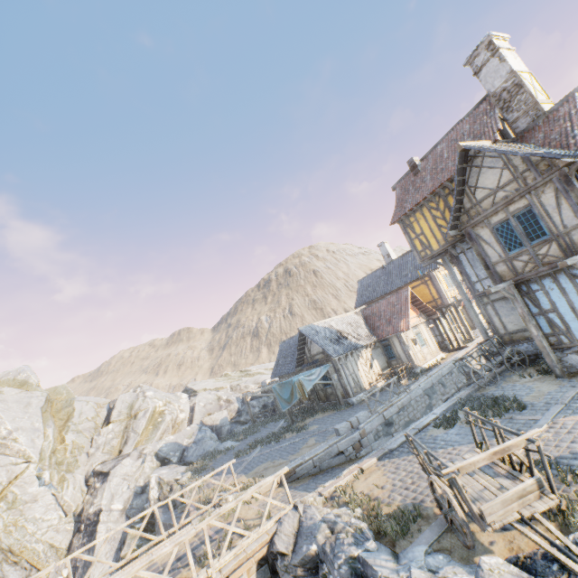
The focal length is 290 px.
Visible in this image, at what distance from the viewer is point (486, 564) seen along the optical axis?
4316mm

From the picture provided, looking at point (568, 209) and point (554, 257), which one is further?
point (554, 257)

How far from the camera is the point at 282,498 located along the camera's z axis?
1054 cm

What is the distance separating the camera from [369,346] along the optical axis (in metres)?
23.4

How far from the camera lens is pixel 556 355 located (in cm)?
1152

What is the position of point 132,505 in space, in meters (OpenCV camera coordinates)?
(-10.45, 14.43, 19.28)

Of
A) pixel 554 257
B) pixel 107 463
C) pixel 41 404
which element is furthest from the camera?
pixel 41 404

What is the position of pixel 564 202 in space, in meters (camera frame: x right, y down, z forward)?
(9.58, -3.01, 10.07)

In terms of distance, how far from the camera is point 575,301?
10.6 m

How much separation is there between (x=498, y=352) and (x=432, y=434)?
22.2 feet

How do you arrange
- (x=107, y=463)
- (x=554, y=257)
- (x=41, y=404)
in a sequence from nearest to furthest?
1. (x=554, y=257)
2. (x=107, y=463)
3. (x=41, y=404)

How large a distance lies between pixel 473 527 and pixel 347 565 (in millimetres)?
2694

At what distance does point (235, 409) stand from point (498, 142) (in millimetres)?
29769

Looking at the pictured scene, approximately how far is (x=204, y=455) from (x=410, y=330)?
1835 cm

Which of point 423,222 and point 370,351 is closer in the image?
point 423,222

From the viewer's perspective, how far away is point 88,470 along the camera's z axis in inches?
856

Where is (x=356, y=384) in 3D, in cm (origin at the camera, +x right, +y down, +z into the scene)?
(492, 696, 2112)

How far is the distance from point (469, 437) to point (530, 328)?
5546mm

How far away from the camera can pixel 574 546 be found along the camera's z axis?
13.2ft

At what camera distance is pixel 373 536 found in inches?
259

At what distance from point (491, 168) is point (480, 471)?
11303mm

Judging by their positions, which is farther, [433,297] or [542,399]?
[433,297]

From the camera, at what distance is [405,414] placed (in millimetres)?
16531
